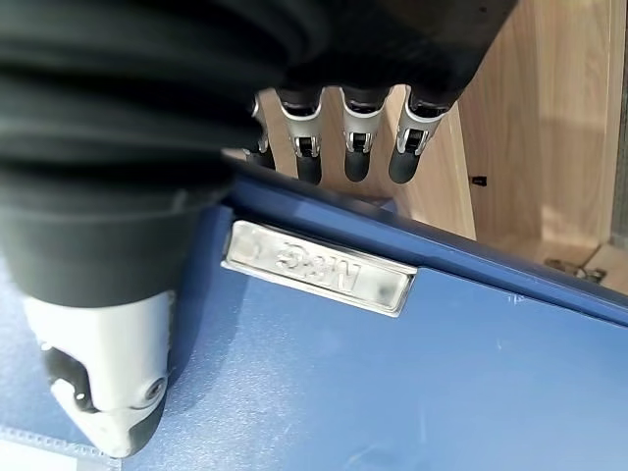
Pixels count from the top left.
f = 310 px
In this image, which is closer: the spot at (591, 160) or the spot at (151, 313)?
(A) the spot at (591, 160)
(B) the spot at (151, 313)
Answer: (B)
Is the spot at (544, 107) less than 1 metre out from the lens?
(A) Yes
(B) No
Answer: (A)
What's the 3D distance the spot at (544, 107) to the spot at (136, 442)?
(A) 0.761 metres
(B) 0.494 metres
(C) 1.174 metres
Answer: (A)
Which one is more distant from the lens: the spot at (617, 371) or the spot at (178, 226)?
(A) the spot at (178, 226)
(B) the spot at (617, 371)
Answer: (B)
How far away does the spot at (136, 442) sit from the point where this was shot?
(A) 0.101 metres
(B) 0.395 metres
(C) 0.199 metres
Answer: (A)
Give me the depth of the spot at (546, 407).
(A) 0.070 metres
(B) 0.103 metres
Answer: (B)
What's the spatial distance between the spot at (546, 407) and the spot at (617, 371)?
(A) 0.025 metres
(B) 0.048 metres
Answer: (A)
